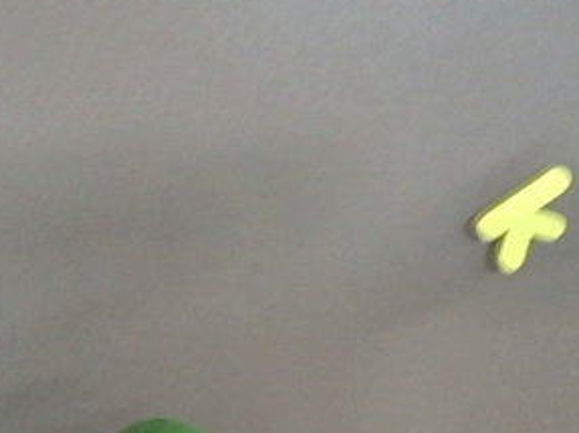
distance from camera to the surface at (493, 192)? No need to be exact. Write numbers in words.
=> Twenty-seven centimetres.
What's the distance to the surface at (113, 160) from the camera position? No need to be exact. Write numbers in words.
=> Twenty-six centimetres.
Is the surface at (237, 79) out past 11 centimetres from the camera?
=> Yes.
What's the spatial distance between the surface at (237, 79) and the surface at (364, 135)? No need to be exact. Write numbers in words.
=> Five centimetres.
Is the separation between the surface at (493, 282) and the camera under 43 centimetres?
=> Yes.
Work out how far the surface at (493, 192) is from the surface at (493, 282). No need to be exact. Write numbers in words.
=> Three centimetres.
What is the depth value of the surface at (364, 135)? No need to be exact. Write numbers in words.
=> Twenty-six centimetres.
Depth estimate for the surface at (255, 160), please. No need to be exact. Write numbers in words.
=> Twenty-six centimetres.
